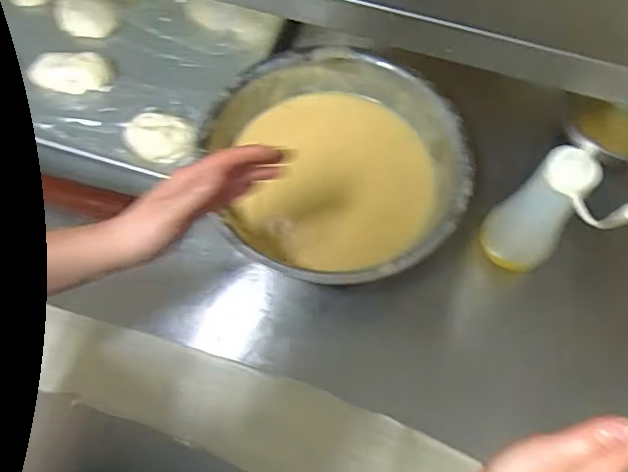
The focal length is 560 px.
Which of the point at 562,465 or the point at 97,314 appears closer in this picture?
the point at 562,465

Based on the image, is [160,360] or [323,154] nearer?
[160,360]

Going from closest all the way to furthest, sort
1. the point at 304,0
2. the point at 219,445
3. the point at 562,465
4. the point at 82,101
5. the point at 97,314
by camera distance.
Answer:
the point at 562,465
the point at 304,0
the point at 219,445
the point at 97,314
the point at 82,101

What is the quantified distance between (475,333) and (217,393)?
13.14 inches

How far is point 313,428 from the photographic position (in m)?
0.61

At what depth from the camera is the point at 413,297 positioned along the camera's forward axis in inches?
28.07

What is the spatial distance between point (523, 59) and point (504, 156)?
0.34 metres

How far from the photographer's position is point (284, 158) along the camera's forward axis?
0.50 metres

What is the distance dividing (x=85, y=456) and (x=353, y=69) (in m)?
0.56

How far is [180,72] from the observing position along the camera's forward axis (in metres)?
0.84

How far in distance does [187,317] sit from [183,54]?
41.6cm

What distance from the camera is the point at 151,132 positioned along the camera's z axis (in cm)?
75.6

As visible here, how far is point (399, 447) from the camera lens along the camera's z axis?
60.5 centimetres

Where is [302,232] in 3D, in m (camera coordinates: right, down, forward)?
(-0.015, -0.004, 0.704)

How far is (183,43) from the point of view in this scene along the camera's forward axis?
2.805 ft

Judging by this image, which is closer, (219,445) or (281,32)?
(219,445)

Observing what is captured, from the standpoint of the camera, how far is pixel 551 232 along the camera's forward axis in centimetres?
64.3

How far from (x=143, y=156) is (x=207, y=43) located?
0.22 m

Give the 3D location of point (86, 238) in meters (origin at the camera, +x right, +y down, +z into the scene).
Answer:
(-0.181, 0.002, 0.448)

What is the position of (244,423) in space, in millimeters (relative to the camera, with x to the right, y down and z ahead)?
(-76, 202, 609)

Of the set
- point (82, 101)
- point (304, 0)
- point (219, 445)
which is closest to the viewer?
point (304, 0)

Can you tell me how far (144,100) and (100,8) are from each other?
0.19 m

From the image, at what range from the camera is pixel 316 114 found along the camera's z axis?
75.1 cm
